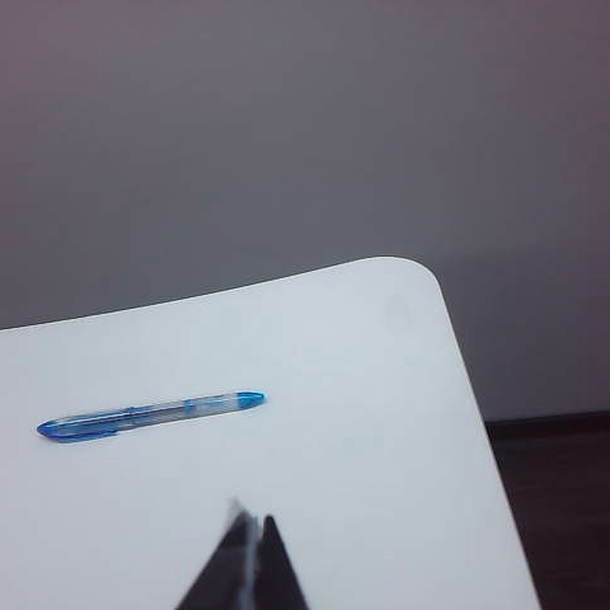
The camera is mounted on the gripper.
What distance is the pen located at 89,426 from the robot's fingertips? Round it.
I estimate 33 cm.
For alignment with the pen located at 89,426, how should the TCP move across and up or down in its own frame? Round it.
Move the gripper 14 cm to the left and 19 cm down.
